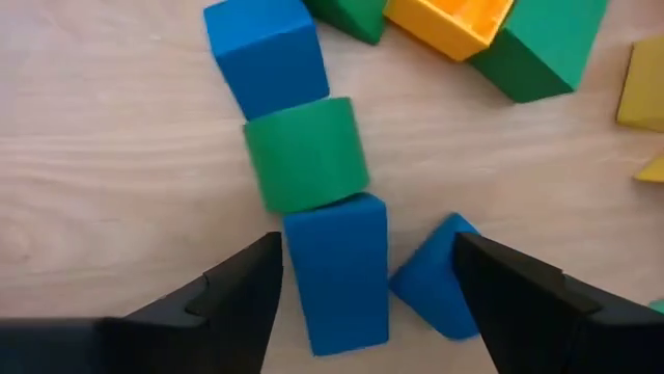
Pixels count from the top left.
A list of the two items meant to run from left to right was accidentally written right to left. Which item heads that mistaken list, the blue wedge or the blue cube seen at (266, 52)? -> The blue wedge
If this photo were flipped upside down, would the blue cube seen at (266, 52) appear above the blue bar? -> No
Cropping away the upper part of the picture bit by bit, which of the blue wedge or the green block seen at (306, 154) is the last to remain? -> The blue wedge
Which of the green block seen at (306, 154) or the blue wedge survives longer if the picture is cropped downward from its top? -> The blue wedge
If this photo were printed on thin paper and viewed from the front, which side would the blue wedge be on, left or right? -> Right
